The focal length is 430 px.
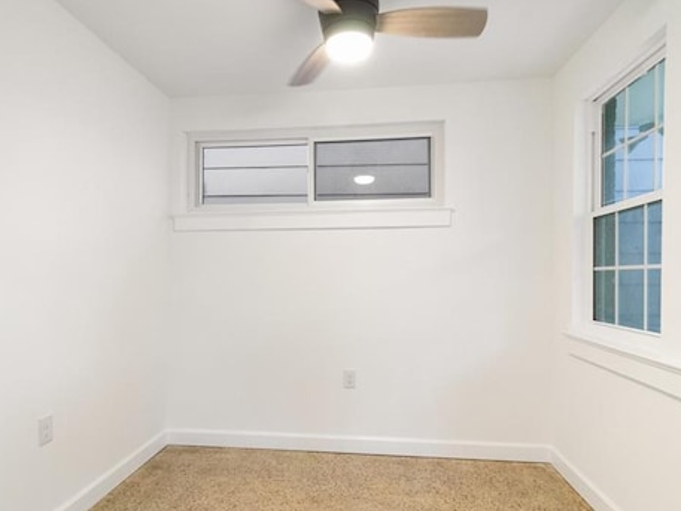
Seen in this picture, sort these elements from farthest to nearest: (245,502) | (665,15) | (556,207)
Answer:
(556,207), (245,502), (665,15)

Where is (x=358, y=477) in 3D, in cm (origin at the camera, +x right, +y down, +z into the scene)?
(10, 128, 244)

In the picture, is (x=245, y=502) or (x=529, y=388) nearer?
(x=245, y=502)

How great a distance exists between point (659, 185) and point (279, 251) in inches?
80.2

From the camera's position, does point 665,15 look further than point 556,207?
No

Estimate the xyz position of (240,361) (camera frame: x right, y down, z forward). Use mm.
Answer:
(-692, 729, 2892)

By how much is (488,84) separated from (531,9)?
2.49 feet

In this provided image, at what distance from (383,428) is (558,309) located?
132 cm

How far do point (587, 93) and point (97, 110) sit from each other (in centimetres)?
256

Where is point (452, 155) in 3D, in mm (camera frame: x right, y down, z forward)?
(710, -639, 2829)

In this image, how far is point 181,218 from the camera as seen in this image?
292cm

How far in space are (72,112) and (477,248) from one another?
2361mm

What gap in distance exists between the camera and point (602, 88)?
7.56ft

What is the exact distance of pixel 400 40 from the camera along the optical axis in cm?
227

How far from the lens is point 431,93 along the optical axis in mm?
2840

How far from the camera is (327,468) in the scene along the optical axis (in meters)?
2.54

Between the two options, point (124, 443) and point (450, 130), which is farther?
point (450, 130)

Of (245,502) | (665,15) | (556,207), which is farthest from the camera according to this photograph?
(556,207)

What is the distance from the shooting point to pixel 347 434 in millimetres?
2814

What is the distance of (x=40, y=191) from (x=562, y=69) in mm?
2833

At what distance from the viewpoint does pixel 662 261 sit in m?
1.77

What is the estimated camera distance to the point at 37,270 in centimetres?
174

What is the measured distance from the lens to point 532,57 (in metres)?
2.50
